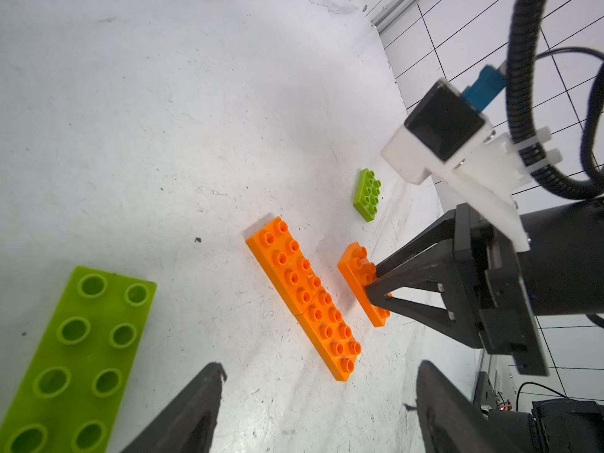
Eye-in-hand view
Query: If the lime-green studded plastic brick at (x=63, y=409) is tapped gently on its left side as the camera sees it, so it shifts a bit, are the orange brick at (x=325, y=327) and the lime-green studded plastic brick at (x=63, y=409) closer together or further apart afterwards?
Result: Closer together
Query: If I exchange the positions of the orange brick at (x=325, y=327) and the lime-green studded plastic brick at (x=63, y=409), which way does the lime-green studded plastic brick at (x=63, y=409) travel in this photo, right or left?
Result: Right
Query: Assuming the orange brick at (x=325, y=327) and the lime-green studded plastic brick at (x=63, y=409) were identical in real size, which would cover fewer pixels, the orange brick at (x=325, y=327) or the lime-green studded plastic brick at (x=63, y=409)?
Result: The orange brick
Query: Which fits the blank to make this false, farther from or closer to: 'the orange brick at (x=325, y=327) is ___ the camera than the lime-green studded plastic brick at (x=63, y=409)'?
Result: Closer to
